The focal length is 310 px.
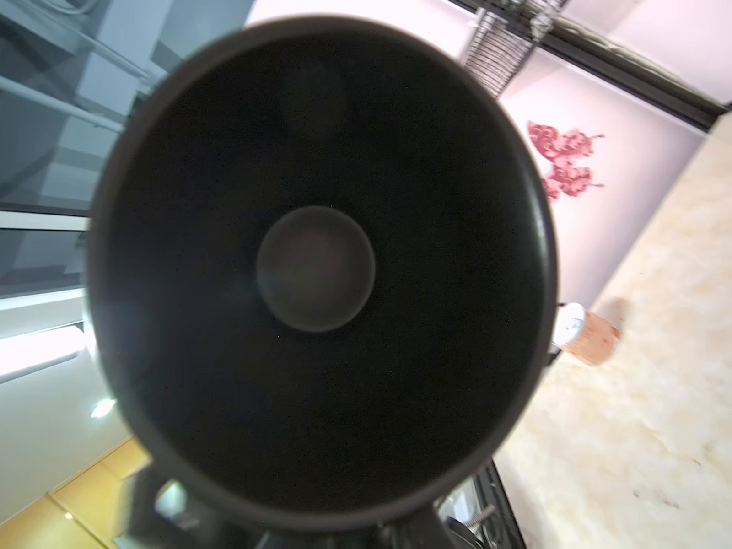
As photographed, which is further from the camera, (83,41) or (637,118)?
(83,41)

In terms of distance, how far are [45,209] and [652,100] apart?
8.290 ft

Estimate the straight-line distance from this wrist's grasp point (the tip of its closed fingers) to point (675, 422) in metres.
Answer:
0.452

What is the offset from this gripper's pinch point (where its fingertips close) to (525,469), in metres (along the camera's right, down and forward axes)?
(0.271, 0.258, 0.442)

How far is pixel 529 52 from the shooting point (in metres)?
0.528

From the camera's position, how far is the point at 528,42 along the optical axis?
0.552 m

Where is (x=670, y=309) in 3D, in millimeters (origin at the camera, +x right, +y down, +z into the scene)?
(417, 44, 438)

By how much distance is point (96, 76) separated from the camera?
5.605ft

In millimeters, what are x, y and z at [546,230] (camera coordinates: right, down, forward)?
(40, -9, 69)

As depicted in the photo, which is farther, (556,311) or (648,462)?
(648,462)

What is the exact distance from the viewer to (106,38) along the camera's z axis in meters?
1.662

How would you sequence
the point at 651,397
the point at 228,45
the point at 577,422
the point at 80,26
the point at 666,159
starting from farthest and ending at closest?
the point at 80,26
the point at 666,159
the point at 577,422
the point at 651,397
the point at 228,45

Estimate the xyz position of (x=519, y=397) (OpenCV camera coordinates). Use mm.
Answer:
(32, 24, 67)

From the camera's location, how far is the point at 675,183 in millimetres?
606

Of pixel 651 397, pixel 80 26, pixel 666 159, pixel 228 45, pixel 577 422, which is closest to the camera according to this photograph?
pixel 228 45

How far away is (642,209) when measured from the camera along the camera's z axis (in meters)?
0.620

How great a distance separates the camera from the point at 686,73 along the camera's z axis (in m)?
0.549

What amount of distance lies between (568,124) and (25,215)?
232.0 cm

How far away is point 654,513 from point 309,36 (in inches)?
19.62

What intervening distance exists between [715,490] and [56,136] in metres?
2.682

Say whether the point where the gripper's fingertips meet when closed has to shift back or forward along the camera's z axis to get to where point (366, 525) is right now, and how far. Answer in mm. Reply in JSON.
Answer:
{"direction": "back", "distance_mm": 36}

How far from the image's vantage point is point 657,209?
0.616m

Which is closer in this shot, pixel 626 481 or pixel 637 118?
pixel 626 481

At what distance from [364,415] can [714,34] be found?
75.9cm

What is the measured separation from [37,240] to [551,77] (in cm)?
280.4

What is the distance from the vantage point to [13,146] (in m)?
1.716

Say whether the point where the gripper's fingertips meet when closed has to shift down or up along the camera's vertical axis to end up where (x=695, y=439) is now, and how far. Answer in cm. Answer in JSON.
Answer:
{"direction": "down", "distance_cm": 11.3}
